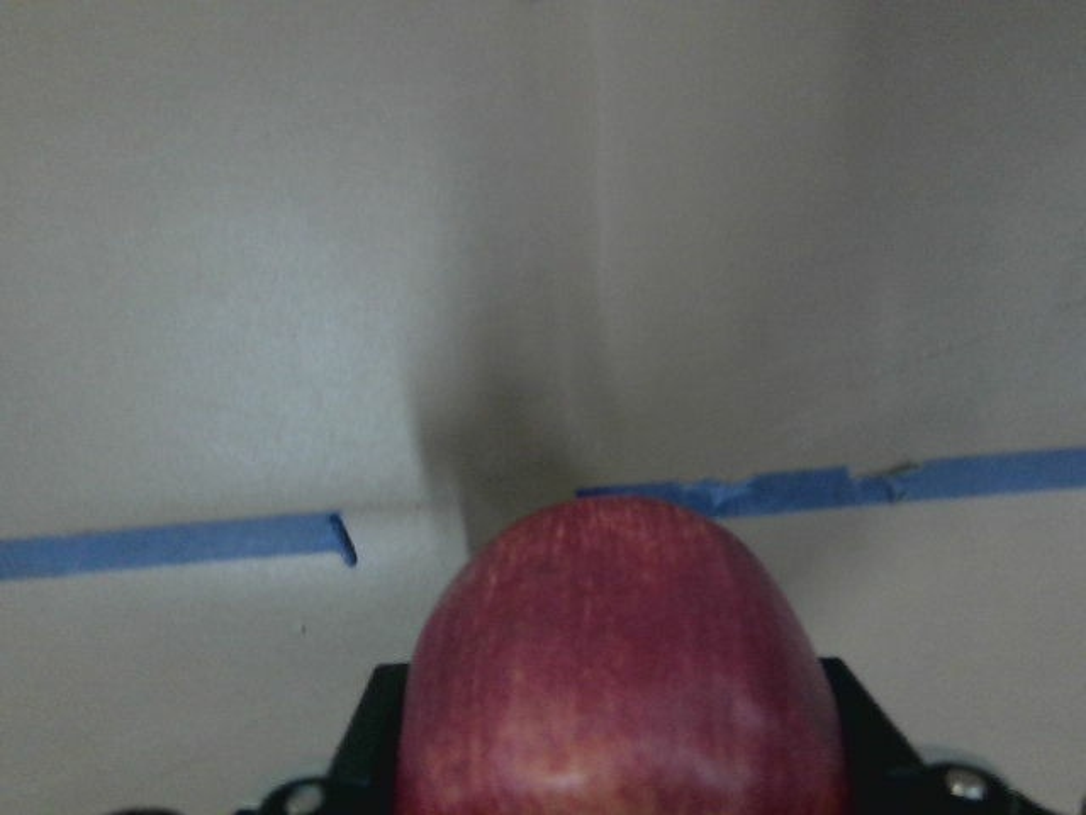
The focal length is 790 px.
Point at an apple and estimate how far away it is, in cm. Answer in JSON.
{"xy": [613, 663], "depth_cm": 12.8}
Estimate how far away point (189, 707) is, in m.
0.189
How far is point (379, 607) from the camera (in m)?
0.180
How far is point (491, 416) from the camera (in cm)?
16.4
